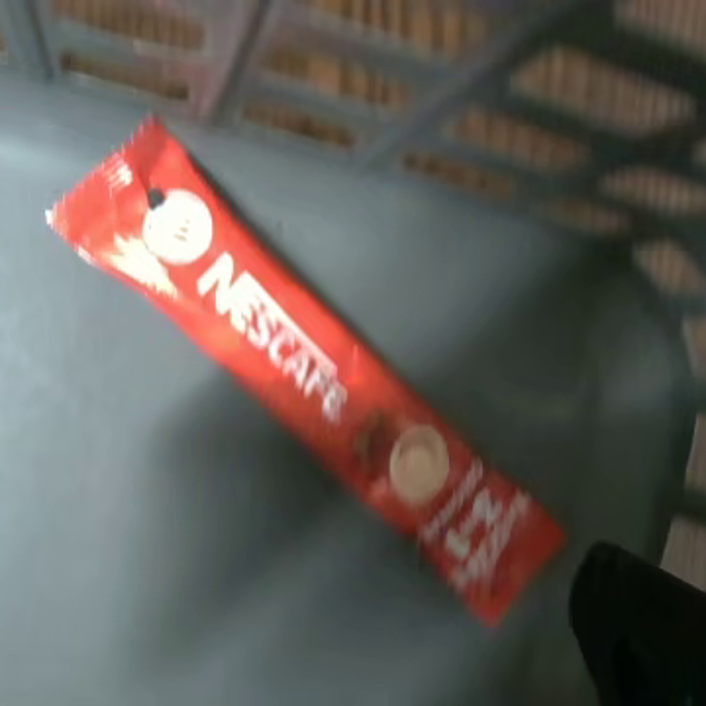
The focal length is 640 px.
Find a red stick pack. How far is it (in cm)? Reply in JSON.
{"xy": [144, 218], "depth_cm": 14.6}
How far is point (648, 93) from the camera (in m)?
0.12
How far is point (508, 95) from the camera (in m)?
0.13
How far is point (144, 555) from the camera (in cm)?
16.0
